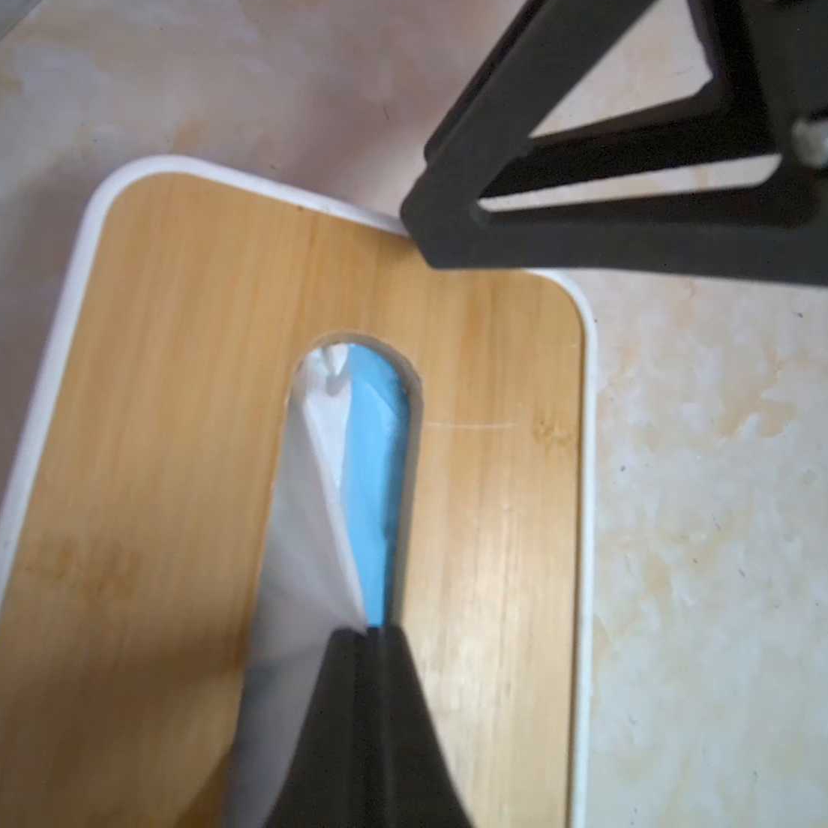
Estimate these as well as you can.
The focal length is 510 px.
[request] How far forward is the bamboo lid near (179, 395), measured from the fingertips along where the gripper points (centimeters)?
[reply] Roughly 2.4 centimeters.
[request] Should the hand be moved left or right to match up with the bamboo lid near (179, 395)?
[reply] Confirmed: left.
[request] What up/down adjustment of the end effector, in its own frame, centers it on the bamboo lid near (179, 395) (centimeters)?
[reply] 4.0 centimeters up.
